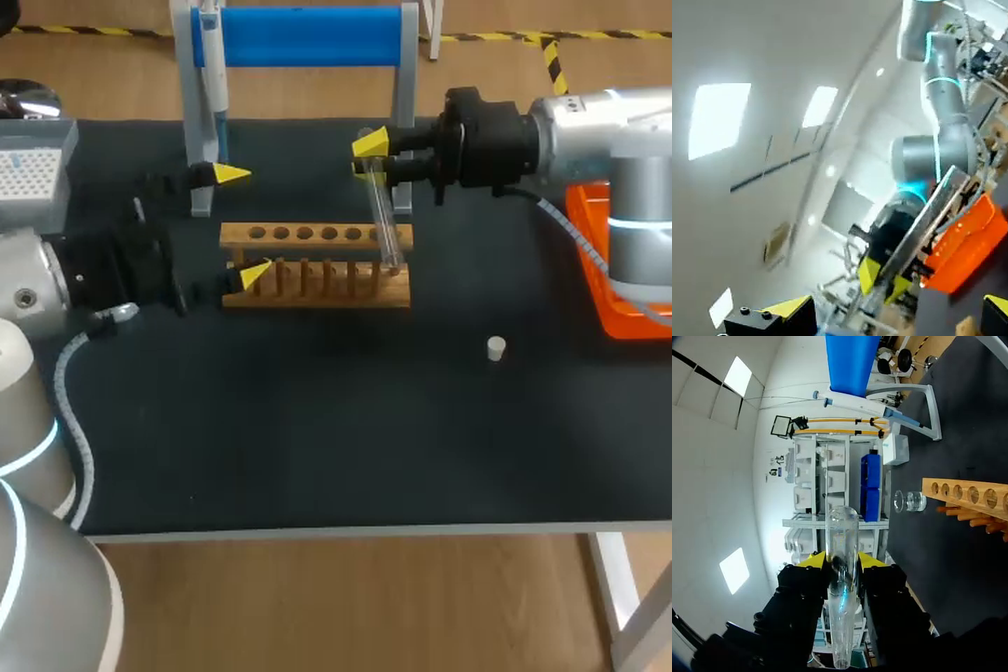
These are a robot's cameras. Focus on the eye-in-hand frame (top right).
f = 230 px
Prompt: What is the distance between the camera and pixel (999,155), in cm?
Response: 190.4

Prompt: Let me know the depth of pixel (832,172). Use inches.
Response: 209.0

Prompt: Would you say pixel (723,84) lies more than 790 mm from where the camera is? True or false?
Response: True.

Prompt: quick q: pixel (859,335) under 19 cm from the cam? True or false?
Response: False.

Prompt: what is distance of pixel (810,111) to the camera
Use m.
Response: 3.162

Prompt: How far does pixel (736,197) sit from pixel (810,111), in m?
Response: 1.485

